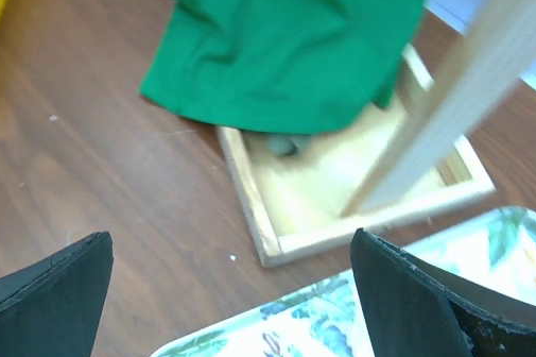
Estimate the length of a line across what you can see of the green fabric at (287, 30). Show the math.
Actual span ≈ 27.7 cm
Endpoints: (167, 30), (415, 30)
Apparent span = 415 - 167 = 248 px
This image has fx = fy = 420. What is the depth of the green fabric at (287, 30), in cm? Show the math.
Distance from the camera = focal length * actual span / apparent span = 420 * 27.7 / 248 = 46.9 cm
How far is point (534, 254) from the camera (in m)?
0.429
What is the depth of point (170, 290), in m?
0.425
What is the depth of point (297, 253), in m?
0.400
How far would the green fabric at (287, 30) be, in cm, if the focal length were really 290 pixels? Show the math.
Distance from the camera = focal length * actual span / apparent span = 290 * 27.7 / 248 = 32.4 cm
